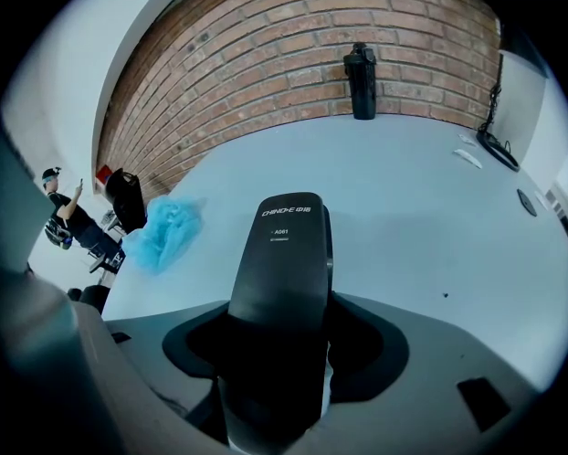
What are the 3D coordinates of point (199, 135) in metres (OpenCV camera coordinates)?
(-0.412, -0.448, 0.534)

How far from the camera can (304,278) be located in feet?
0.299

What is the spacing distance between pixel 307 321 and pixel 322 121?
19.67 inches

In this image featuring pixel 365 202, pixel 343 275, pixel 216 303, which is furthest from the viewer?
pixel 365 202

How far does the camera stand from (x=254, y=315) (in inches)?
3.24

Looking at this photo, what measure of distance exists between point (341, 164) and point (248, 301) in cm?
22.7

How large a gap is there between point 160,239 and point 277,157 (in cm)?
27.3

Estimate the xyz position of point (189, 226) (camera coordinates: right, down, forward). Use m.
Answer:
(-0.155, -0.002, 0.200)

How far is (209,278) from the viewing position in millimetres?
147

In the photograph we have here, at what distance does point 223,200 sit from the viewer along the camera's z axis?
0.779 feet

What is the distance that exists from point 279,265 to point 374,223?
0.109m

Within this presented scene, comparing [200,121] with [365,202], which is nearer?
[365,202]

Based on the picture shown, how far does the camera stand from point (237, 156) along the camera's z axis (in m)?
0.362

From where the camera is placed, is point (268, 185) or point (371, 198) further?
point (268, 185)

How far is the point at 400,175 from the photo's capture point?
15.5 centimetres

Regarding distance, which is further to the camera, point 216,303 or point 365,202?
point 365,202

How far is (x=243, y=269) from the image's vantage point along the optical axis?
9.8cm

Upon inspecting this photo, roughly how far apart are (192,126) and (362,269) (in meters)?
0.822

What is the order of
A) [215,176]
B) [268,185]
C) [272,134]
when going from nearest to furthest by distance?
[268,185] < [215,176] < [272,134]

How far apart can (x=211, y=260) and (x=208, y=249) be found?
0.020m

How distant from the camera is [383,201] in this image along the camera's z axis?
0.463 feet

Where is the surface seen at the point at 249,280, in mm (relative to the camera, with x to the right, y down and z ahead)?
(-25, 39, 94)

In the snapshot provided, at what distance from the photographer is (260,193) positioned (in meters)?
0.215
